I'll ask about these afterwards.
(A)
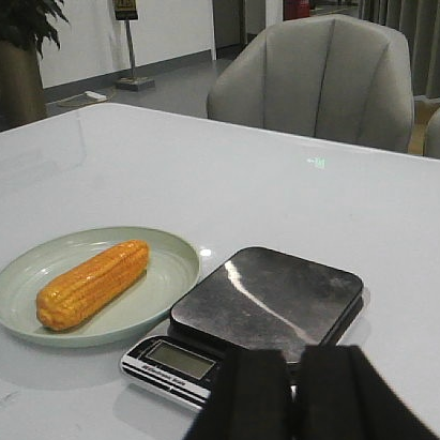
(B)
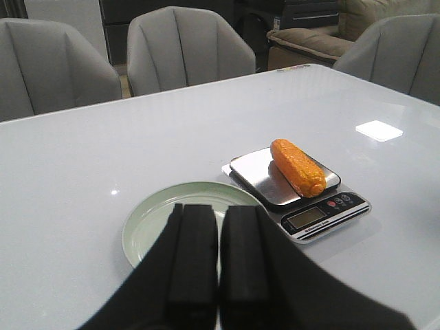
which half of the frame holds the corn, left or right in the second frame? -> right
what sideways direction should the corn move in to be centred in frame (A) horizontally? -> right
